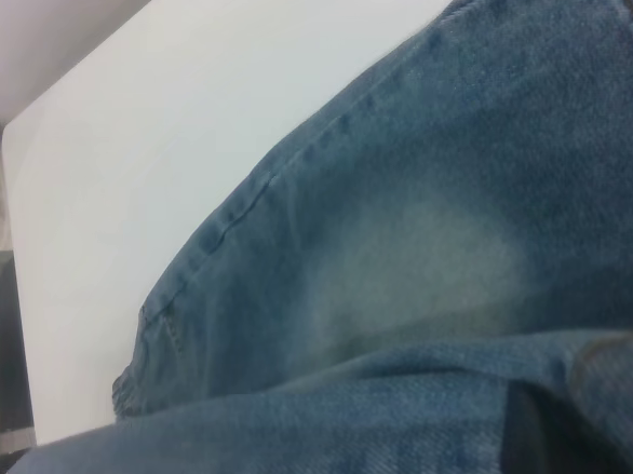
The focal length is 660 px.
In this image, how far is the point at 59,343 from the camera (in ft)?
2.228

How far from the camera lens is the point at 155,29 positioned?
50.1 centimetres

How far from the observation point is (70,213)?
632 mm

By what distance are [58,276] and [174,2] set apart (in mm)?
323

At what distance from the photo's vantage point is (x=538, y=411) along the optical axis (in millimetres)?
105

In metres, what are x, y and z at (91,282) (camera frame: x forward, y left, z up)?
(0.606, 0.207, -0.042)

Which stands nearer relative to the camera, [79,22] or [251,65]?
[251,65]

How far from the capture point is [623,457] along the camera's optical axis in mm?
112

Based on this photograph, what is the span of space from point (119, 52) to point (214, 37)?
13.6 centimetres

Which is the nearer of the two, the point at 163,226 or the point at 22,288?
the point at 163,226

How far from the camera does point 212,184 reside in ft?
1.453

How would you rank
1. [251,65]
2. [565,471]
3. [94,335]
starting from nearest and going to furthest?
[565,471], [251,65], [94,335]

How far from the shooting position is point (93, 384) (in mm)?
622

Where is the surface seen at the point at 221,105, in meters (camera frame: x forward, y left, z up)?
(0.432, 0.062, 0.086)

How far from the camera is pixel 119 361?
1.887ft

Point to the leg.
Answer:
(428,260)

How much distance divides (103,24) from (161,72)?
0.177 metres

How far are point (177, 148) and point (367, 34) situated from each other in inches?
7.50
